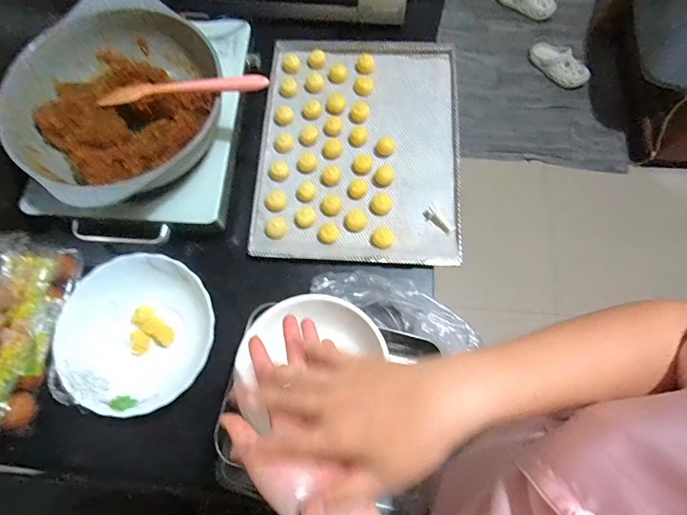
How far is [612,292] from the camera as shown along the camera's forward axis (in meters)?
1.71

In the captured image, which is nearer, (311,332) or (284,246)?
(311,332)

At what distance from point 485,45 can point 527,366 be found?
1.82 m

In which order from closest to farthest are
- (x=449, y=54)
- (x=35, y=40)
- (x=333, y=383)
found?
(x=333, y=383) → (x=35, y=40) → (x=449, y=54)

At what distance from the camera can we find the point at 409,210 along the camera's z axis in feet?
2.04

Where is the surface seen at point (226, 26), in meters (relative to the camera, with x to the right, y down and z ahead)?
(-0.191, -0.376, 0.665)

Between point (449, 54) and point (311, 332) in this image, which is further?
point (449, 54)

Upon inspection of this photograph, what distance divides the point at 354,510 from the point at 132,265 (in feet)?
1.40

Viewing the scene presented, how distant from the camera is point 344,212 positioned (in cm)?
62.3

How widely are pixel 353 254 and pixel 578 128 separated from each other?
4.762ft

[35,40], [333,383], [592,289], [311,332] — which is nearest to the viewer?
[333,383]

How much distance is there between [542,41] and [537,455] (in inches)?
74.47

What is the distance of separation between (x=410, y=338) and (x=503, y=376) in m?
0.24

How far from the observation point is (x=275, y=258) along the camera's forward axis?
0.60 m

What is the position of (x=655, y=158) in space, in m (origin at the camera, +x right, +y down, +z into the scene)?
(1.147, -0.363, 1.503)

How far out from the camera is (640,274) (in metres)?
1.66

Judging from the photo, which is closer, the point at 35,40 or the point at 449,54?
the point at 35,40

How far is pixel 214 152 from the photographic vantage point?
598 mm

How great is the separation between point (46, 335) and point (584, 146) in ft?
5.76

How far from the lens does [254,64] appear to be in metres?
0.67

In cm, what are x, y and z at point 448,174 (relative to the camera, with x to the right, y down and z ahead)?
(16.1, -12.8, 63.1)

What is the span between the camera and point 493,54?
172.9cm

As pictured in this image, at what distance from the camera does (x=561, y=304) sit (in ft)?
5.77
